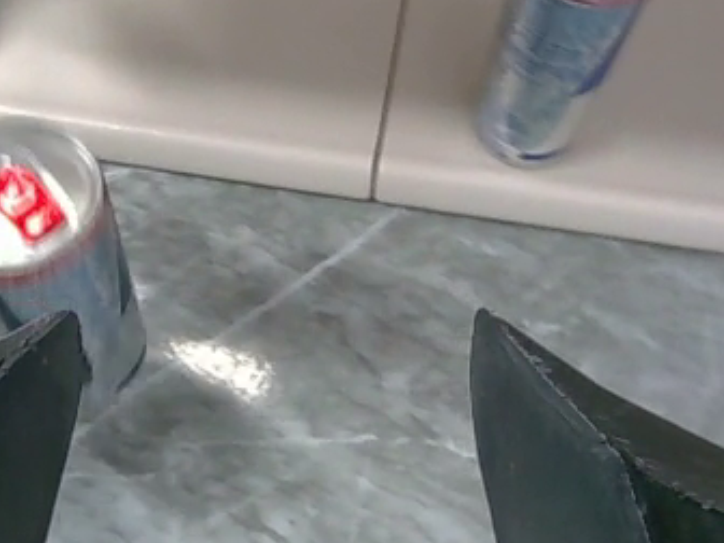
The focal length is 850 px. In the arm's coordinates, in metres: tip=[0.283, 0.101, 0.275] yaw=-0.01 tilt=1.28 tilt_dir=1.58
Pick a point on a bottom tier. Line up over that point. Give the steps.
Bottom tier: at (205, 44)
Going straight down, the gripper lands at: (329, 494)
Error right in the picture: about -0.063 m
Error up in the picture: about 0.231 m
Picture right, in the arm's axes = (cos(yaw), sin(yaw)) = (cos(-0.01), sin(-0.01)) = (1.000, -0.010)
Picture up, in the arm's axes = (-sin(yaw), cos(yaw)) = (0.010, 1.000)
Move = error right * picture right + error up * picture up = -0.063 * (1.000, -0.010) + 0.231 * (0.010, 1.000) = (-0.061, 0.232) m
Goal = tip + move = (0.283, 0.101) + (-0.061, 0.232) = (0.222, 0.333) m
Distance to move = sqrt((-0.061)^2 + 0.232^2) = 0.240 m
Lined up to begin with (within 0.02 m)? 0.240 >= 0.02, so no
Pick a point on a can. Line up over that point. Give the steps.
Can: at (574, 7)
Going straight down, the gripper lands at: (329, 494)
Error right in the picture: about 0.099 m
Error up in the picture: about 0.160 m
Picture right, in the arm's axes = (cos(yaw), sin(yaw)) = (cos(-0.01), sin(-0.01)) = (1.000, -0.010)
Picture up, in the arm's axes = (-sin(yaw), cos(yaw)) = (0.010, 1.000)
Move = error right * picture right + error up * picture up = 0.099 * (1.000, -0.010) + 0.160 * (0.010, 1.000) = (0.101, 0.159) m
Goal = tip + move = (0.283, 0.101) + (0.101, 0.159) = (0.384, 0.260) m
Distance to move = sqrt(0.101^2 + 0.159^2) = 0.188 m
Lined up to begin with (within 0.02 m)? 0.188 >= 0.02, so no
